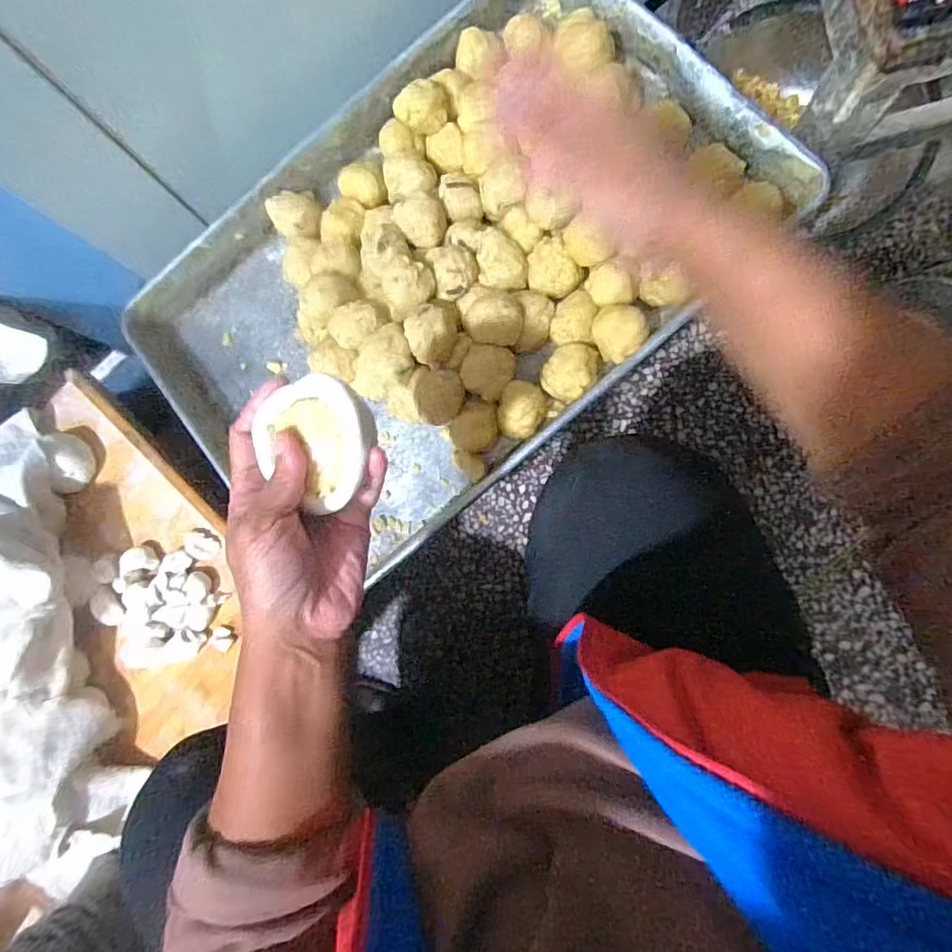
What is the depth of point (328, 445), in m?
0.28
